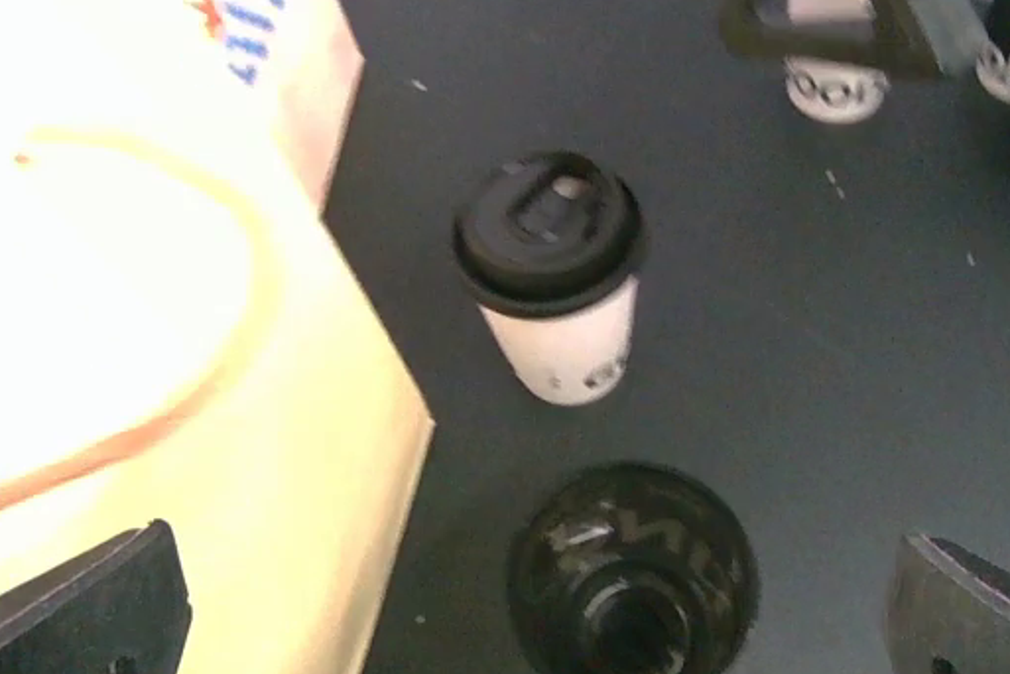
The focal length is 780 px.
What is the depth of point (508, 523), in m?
0.38
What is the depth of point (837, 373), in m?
0.40
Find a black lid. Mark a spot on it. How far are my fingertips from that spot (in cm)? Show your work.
Where the fingertips would meet: pixel (537, 577), depth: about 9.6 cm
Black lid: pixel (550, 235), depth: about 32.5 cm
Forward = object depth - fingertip depth = 32.5 - 9.6 = 22.9 cm
Right of the fingertips: about 0.7 cm
Down from the fingertips: about -6.5 cm
Total distance = sqrt(forward^2 + right^2 + down^2) = sqrt(22.9^2 + 0.7^2 + (-6.5)^2) = 23.8 cm
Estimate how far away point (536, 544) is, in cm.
29.8
